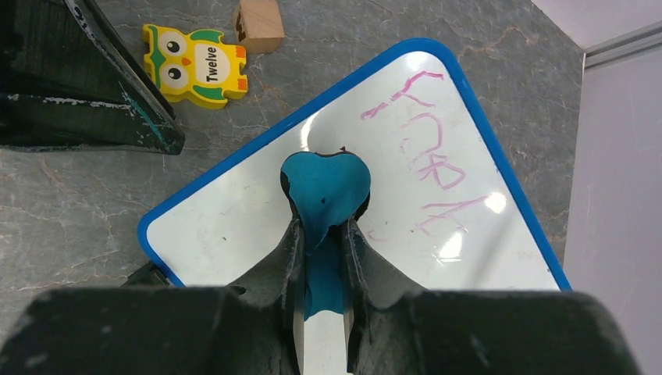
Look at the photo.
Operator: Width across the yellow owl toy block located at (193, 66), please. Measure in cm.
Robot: about 6.4 cm
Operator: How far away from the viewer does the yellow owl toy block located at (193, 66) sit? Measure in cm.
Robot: about 23.8 cm
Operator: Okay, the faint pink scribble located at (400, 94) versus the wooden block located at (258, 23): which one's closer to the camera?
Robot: the faint pink scribble
